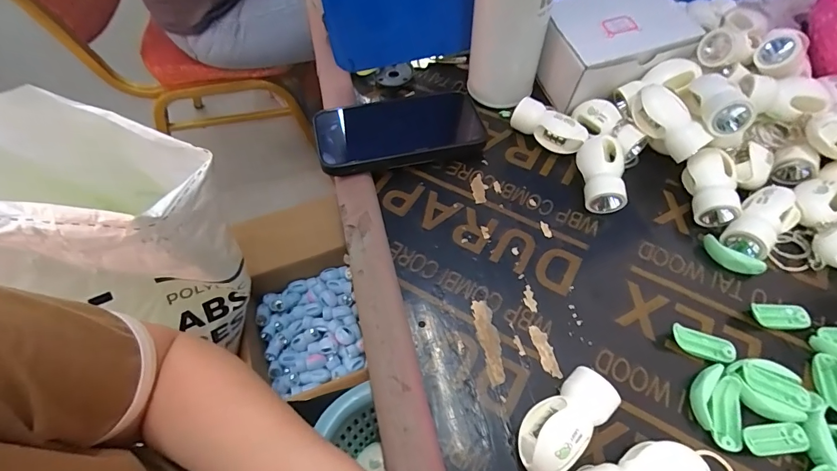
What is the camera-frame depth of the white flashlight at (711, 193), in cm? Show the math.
Opposite edges: (711, 147), (711, 228)
True span across the view ≈ 6.5 cm
Span in the image = 228 - 147 = 81 px
Focal length ≈ 410 px
Distance = focal length · true span / span in the image = 410 · 6.5 / 81 = 32.9 cm
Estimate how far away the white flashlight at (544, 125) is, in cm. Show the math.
Opposite edges: (516, 106), (581, 146)
True span across the view ≈ 6.8 cm
Span in the image = √((581 - 516)² + (146 - 106)²) = 76 px
Distance = focal length · true span / span in the image = 410 · 6.8 / 76 = 36.7 cm
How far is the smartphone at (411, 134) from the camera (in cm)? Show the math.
Opposite edges: (317, 146), (482, 121)
True span across the view ≈ 15.1 cm
Span in the image = √((482 - 317)² + (146 - 121)²) = 167 px
Distance = focal length · true span / span in the image = 410 · 15.1 / 167 = 37.1 cm
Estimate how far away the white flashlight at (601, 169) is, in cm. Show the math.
Opposite edges: (594, 136), (610, 213)
True span across the view ≈ 6.6 cm
Span in the image = √((610 - 594)² + (213 - 136)²) = 79 px
Distance = focal length · true span / span in the image = 410 · 6.6 / 79 = 34.3 cm
